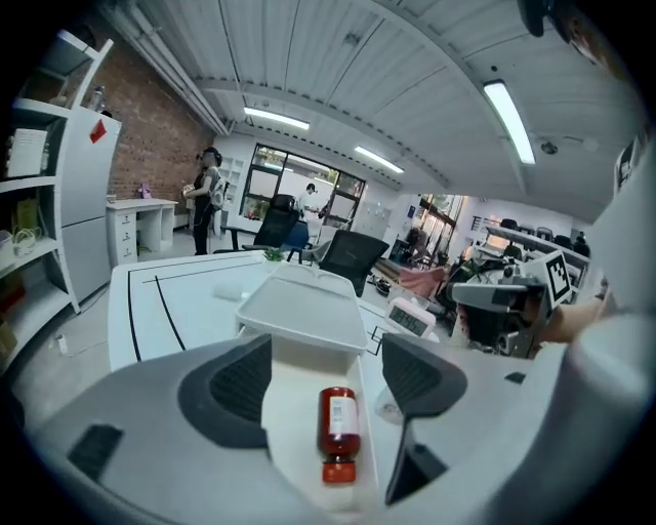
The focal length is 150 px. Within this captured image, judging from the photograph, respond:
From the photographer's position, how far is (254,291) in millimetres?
250

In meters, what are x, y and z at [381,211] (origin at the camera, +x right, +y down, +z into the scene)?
(1.676, -1.548, 4.583)

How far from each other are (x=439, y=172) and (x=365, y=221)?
241.6cm

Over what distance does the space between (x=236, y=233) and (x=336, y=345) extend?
5.229 feet

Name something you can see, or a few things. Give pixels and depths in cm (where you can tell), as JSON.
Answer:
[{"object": "box", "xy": [308, 308], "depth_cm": 25.9}, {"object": "small bottle", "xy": [338, 431]}]

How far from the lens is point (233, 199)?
3315 millimetres

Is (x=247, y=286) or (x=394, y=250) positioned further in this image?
(x=394, y=250)

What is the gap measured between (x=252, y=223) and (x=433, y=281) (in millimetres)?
4440

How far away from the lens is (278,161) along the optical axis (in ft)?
12.06

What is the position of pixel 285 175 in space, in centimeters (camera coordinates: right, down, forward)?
(-119.6, -237.4, 390.1)

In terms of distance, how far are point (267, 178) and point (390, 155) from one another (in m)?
3.20

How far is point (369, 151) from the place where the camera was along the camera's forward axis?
100.41 inches

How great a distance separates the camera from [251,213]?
13.111 ft

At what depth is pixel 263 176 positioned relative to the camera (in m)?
3.75

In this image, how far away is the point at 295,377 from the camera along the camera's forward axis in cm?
19.1

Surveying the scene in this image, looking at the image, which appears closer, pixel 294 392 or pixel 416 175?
pixel 294 392

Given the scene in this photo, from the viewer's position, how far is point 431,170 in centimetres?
286.5

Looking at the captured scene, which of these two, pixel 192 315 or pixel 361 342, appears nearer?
pixel 361 342
